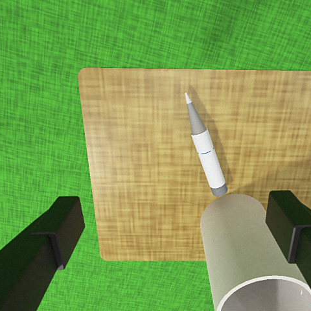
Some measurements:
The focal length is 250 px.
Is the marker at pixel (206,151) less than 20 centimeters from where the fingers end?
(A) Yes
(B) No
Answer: A
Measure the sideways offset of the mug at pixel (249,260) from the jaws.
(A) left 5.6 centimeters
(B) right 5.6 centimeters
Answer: B
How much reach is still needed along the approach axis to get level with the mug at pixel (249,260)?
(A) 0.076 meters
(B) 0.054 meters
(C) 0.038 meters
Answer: C
